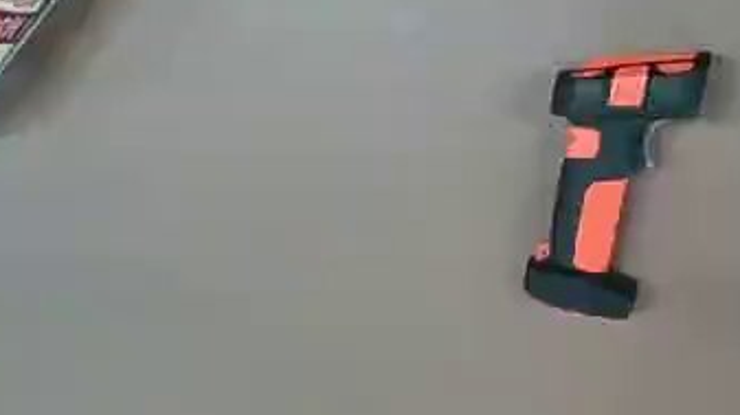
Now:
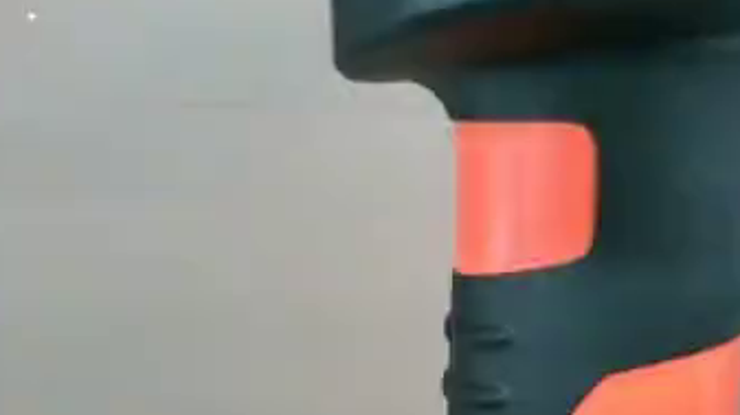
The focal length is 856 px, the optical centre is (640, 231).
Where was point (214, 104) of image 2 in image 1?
[425, 40]
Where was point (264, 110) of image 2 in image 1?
[455, 44]
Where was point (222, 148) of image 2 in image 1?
[429, 67]
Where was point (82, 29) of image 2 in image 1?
out of view
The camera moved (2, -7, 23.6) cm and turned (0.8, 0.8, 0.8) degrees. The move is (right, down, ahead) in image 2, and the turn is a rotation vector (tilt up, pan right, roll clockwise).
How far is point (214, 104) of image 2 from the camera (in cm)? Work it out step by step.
In image 1: (425, 40)
Lens distortion: small
With the camera's turn undone = (425, 40) rotated by (-0.8, -0.8, -0.8) degrees = (410, 55)
Shift in x = 410 - 214 = 196 px
Pixels from centre = 410 - 640 = -230 px
Depth = (focal length * move right - pixels from centre * move ahead) / shift = (856 * 2 - (-230) * 23.6) / 196 = (1712 - (-5428)) / 196 = 7140 / 196 = 36.4 cm
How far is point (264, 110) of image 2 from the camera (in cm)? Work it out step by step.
In image 1: (455, 44)
Lens distortion: small
With the camera's turn undone = (455, 44) rotated by (-0.8, -0.8, -0.8) degrees = (440, 59)
Shift in x = 440 - 264 = 176 px
Pixels from centre = 440 - 640 = -200 px
Depth = (focal length * move right - pixels from centre * move ahead) / shift = (856 * 2 - (-200) * 23.6) / 176 = (1712 - (-4720)) / 176 = 6432 / 176 = 36.5 cm
